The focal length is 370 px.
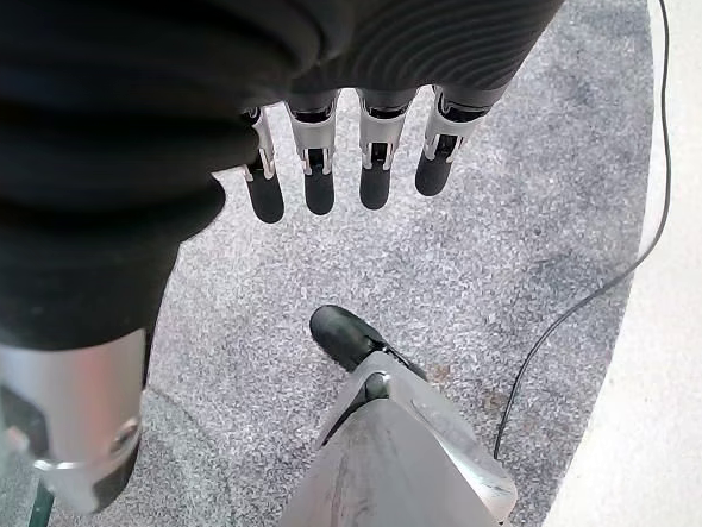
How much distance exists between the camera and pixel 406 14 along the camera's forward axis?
0.07 m

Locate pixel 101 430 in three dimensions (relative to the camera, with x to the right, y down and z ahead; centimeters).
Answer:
(-5.7, 3.8, 8.2)

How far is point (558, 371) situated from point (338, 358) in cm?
32.0

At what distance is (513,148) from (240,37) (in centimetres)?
69.0

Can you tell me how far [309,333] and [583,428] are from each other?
41.2 centimetres

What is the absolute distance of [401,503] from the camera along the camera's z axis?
0.11 metres

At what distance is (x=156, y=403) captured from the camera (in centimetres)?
54.8

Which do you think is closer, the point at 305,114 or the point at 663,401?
the point at 305,114

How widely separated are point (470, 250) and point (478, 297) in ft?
0.25

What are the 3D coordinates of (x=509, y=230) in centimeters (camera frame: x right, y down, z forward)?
(25.4, -5.2, 60.9)

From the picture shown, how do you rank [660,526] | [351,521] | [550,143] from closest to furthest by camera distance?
1. [351,521]
2. [660,526]
3. [550,143]

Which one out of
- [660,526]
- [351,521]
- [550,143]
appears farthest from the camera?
[550,143]

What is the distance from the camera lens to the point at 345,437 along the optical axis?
0.540 ft

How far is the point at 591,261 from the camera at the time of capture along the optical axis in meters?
0.59

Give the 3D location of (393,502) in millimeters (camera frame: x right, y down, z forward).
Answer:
(13, 72, 109)

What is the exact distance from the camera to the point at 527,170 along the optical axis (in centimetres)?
64.1

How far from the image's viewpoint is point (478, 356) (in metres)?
0.55

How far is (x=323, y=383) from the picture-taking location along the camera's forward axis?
55.3cm

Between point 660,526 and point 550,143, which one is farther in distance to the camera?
point 550,143

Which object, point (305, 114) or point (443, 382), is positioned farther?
point (443, 382)

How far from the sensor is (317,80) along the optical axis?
88mm

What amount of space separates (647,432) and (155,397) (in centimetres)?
71.1

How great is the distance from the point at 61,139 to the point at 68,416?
6.2 cm
